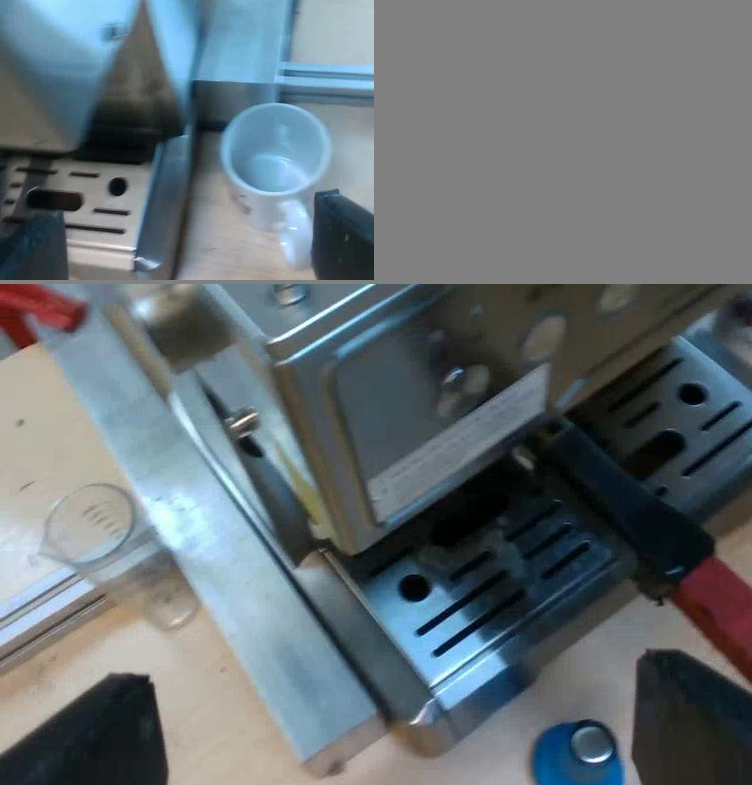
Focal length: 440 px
<question>Find the depth of the glossy white mug seen at <264, 202>. Measure in cm. Use a full sentence.</question>
<answer>In this image, the depth of the glossy white mug seen at <264, 202> is roughly 33.1 cm.</answer>
<question>Find the depth of the point at <136, 121>. Measure in cm. Use a full sentence.</question>
<answer>In this image, the depth of the point at <136, 121> is roughly 39.3 cm.</answer>
<question>Find the depth of the point at <144, 105>. Measure in cm. Use a full sentence.</question>
<answer>In this image, the depth of the point at <144, 105> is roughly 37.0 cm.</answer>
<question>Find the depth of the point at <305, 242>. Measure in cm. Use a full sentence.</question>
<answer>In this image, the depth of the point at <305, 242> is roughly 32.4 cm.</answer>
